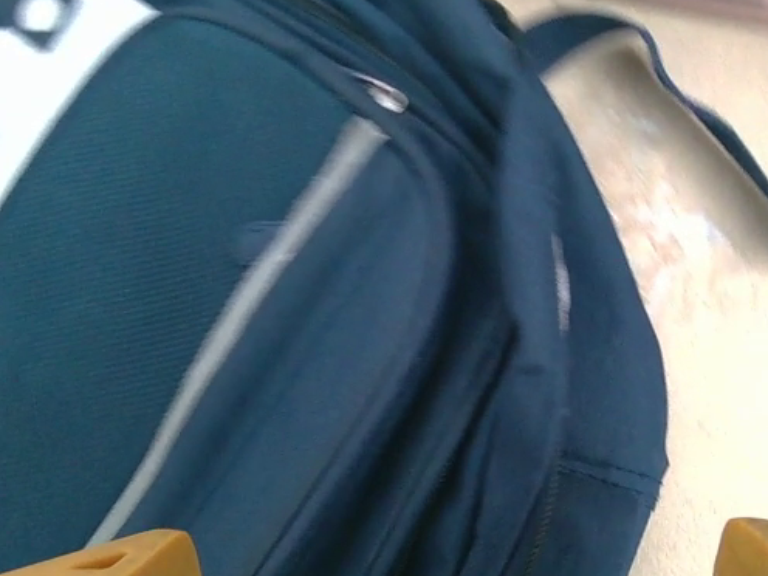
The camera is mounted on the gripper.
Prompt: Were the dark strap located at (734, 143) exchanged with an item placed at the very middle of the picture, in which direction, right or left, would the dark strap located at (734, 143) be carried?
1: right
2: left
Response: 2: left

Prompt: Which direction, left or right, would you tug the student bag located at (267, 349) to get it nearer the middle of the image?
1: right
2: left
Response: 1: right

